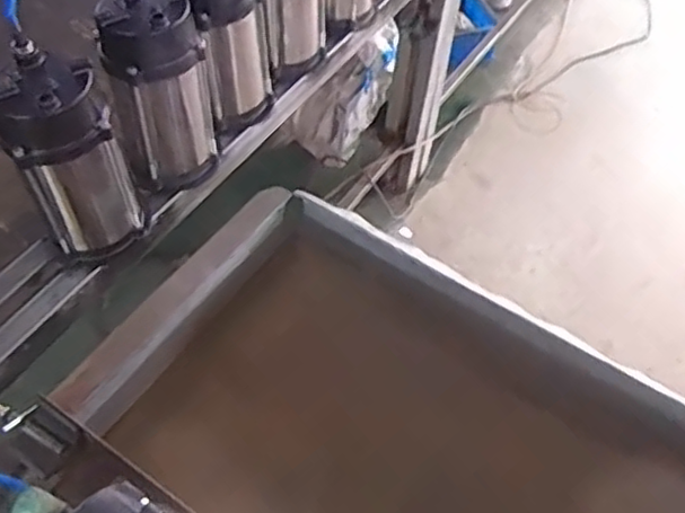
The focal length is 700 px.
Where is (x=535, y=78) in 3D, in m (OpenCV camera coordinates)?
(0.636, -0.589, 2.332)

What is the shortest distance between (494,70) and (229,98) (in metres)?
1.516

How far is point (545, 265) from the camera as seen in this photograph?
189.4 centimetres

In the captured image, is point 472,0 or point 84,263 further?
point 472,0

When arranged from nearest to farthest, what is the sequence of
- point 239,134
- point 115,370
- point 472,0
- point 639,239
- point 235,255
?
point 115,370
point 235,255
point 239,134
point 639,239
point 472,0

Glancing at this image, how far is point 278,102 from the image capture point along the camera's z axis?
3.601 feet

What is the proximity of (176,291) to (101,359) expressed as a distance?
0.121m

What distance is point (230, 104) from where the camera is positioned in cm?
101.9

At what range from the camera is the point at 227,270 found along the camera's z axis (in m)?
0.933

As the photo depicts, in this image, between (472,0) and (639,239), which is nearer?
(639,239)

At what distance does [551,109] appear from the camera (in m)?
2.263

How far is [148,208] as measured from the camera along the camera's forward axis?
955 millimetres

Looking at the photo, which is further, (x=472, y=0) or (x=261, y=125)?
(x=472, y=0)

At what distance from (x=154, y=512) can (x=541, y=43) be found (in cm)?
224.2

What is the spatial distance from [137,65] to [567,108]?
1765mm

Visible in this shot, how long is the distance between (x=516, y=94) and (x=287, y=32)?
1366 mm

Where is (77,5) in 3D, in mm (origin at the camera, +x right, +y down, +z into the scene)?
(-454, -430, 1180)

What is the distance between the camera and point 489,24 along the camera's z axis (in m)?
2.301

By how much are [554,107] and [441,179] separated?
20.15 inches

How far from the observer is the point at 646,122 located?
7.385ft

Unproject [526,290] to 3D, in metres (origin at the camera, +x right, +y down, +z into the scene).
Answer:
(0.477, 0.088, 1.847)

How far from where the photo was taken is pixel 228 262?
36.43 inches

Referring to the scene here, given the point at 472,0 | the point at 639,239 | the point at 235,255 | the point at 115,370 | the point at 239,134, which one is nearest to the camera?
the point at 115,370
